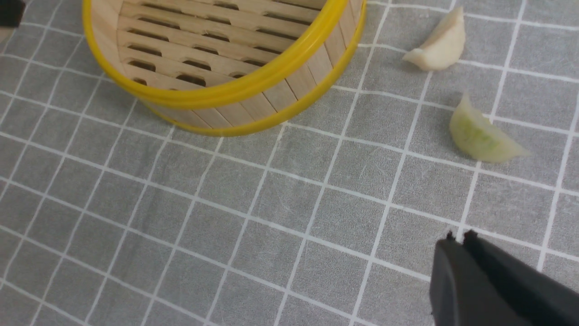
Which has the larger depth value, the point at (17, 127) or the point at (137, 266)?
The point at (17, 127).

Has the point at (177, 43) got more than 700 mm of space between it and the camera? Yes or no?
No.

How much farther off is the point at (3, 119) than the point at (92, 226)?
Approx. 72 mm.

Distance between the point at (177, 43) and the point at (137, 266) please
Approx. 190 mm.

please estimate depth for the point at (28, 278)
Approx. 357 mm.

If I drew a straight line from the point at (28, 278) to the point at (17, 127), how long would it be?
Approx. 158 mm.

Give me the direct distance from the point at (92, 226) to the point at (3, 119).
Approx. 178 mm.

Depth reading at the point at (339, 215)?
Approx. 300 mm.

